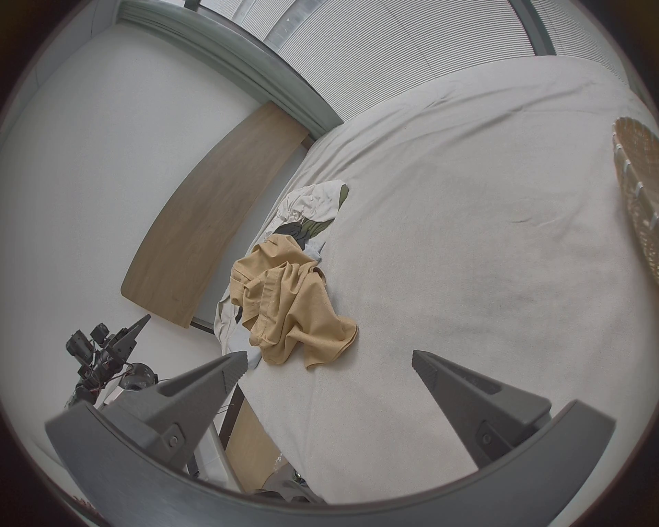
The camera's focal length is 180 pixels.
Checking point <289, 138> against point <431, 174>, the one with less depth is point <431, 174>.
Checking point <300, 253> against point <343, 113>, the one with less depth is point <300, 253>.
Checking point <423, 178> against point <466, 192>, the one with less depth is point <466, 192>.
The straight-line distance between point <466, 192> and point <289, 138> is 48.6 inches.
